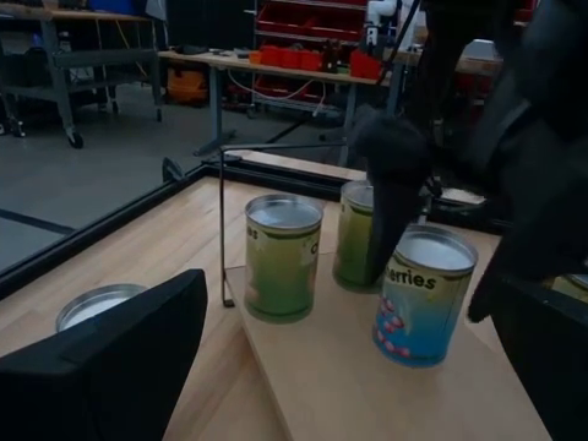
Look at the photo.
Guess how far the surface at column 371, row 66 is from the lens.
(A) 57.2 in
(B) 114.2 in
(B)
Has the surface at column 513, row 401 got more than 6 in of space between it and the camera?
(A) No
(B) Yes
(B)
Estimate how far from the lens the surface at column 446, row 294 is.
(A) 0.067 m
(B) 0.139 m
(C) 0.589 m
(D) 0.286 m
(D)
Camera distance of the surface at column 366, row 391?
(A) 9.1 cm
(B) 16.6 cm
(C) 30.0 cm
(C)
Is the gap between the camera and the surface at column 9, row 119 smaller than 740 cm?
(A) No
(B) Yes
(B)
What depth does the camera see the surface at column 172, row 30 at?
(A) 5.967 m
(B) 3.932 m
(B)
